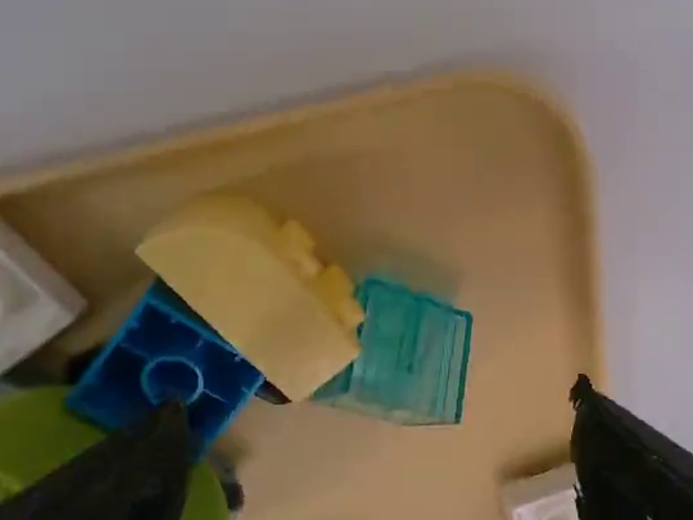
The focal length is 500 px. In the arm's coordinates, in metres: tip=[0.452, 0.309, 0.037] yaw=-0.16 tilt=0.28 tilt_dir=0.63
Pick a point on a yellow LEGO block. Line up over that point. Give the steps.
Yellow LEGO block: at (247, 270)
Where the gripper would land: (358, 344)
Error right in the image ≈ -0.025 m
Error up in the image ≈ 0.025 m
Image right, in the arm's axes = (cos(yaw), sin(yaw)) = (cos(-0.16), sin(-0.16)) = (0.987, -0.159)
Image up, in the arm's axes = (-sin(yaw), cos(yaw)) = (0.159, 0.987)
Move = error right × image right + error up × image up = -0.025 × (0.987, -0.159) + 0.025 × (0.159, 0.987) = (-0.021, 0.029) m
New position = tip + move = (0.452, 0.309) + (-0.021, 0.029) = (0.431, 0.338) m
Length of the move = √((-0.021)² + 0.029²) = 0.036 m
Already lined up (within 0.02 m)? 0.036 ≥ 0.02, so no
